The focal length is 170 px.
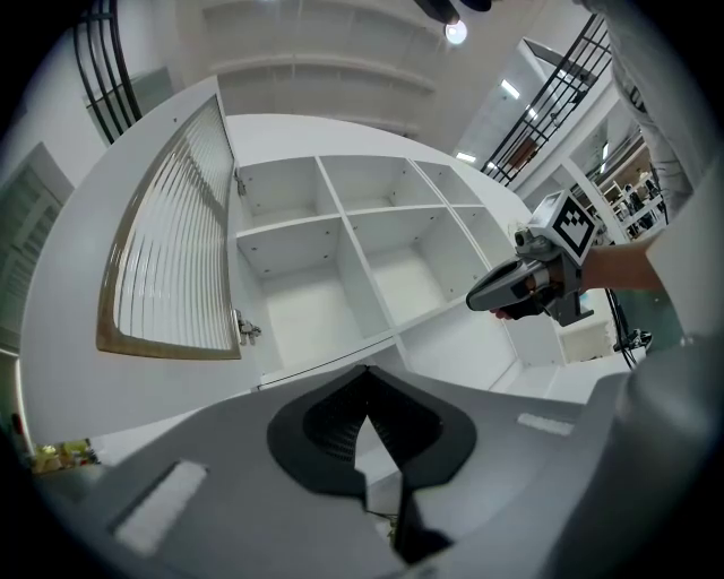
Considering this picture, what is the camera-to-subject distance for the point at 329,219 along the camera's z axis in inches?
16.22

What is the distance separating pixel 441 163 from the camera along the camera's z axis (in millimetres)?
723

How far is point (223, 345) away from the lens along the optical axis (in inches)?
7.05

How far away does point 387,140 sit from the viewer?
119.7 centimetres

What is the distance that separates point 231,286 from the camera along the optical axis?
25.5 centimetres

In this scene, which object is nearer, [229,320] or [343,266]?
[229,320]

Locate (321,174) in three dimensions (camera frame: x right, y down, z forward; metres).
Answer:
(-0.132, -0.352, 0.475)

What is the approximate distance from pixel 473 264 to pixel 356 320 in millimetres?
441

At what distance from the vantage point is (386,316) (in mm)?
333

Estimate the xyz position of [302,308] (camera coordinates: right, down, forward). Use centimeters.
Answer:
(-19.7, 7.1, 53.0)

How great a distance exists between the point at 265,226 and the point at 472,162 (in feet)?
20.118

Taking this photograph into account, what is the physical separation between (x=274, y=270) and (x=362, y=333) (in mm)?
344

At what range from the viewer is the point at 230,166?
325mm

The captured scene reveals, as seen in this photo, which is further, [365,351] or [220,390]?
[365,351]

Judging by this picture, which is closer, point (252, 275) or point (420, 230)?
point (252, 275)

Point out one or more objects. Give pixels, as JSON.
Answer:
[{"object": "door", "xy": [171, 260]}]

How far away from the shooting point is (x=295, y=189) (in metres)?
0.594

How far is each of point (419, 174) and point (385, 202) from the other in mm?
246
